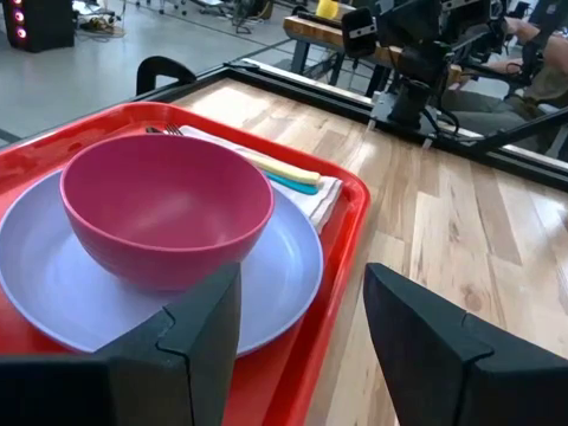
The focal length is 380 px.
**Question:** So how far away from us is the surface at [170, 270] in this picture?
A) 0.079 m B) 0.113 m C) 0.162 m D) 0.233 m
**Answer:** D)

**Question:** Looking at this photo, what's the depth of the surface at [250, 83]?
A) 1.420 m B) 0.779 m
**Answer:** B)

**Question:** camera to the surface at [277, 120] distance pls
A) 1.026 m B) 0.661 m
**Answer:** B)

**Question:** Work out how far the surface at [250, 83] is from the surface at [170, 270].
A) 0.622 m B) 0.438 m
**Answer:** A)

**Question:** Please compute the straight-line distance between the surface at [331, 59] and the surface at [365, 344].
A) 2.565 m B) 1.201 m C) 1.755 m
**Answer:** A)

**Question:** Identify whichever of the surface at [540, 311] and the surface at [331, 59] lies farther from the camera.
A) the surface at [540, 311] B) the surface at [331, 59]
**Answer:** B)

